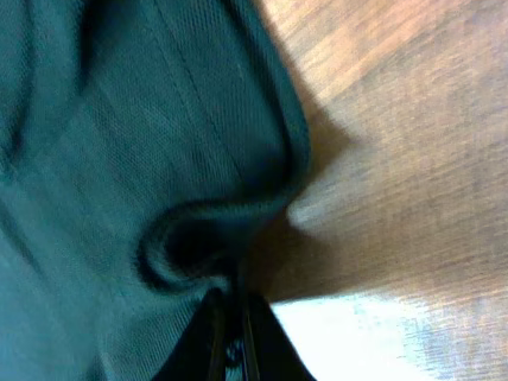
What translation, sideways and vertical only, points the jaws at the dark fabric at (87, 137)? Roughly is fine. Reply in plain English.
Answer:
For a straight-on approach to the dark fabric, shift the end effector 41 millimeters to the left and 36 millimeters up.
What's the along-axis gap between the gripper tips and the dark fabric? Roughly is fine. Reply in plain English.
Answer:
Along the gripper's pointing direction, the dark fabric lies ahead of the fingertips by 24 millimeters.
